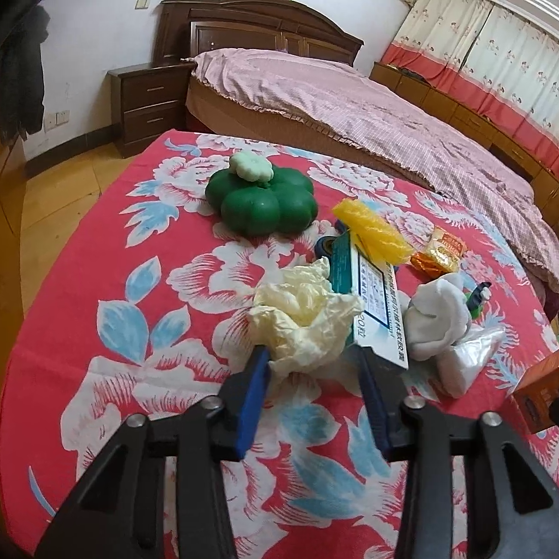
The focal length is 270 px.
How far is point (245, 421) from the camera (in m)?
0.074
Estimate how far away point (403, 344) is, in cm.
14.9
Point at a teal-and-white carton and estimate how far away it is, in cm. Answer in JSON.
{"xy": [378, 327], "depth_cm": 14.0}
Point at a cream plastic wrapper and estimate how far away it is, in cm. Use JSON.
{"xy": [304, 321], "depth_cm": 12.1}
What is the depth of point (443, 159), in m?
0.696
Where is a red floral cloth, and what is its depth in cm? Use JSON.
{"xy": [137, 317], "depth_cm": 12.9}
